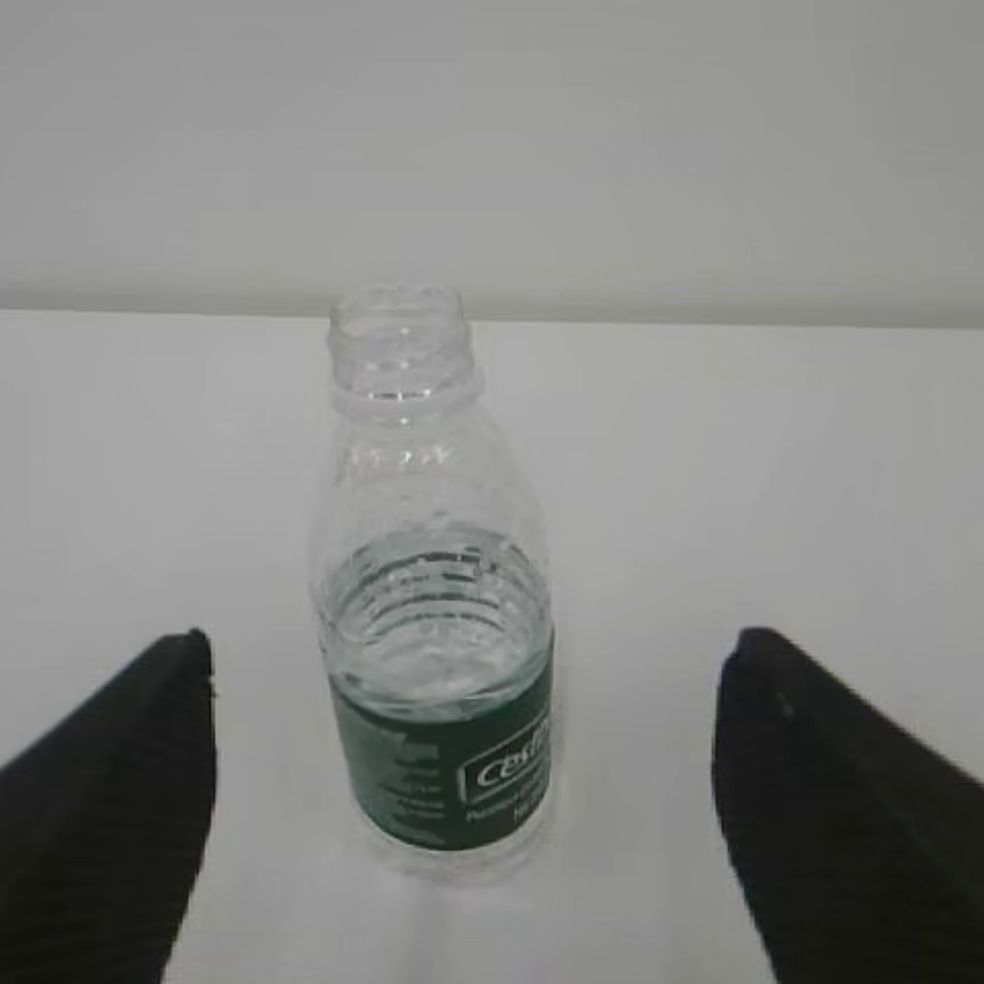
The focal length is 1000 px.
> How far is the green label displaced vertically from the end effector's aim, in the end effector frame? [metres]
Offset is 0.112 m down.
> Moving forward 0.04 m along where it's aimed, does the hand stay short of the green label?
Yep
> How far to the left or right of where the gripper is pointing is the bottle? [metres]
I'd say 0.005 m to the left.
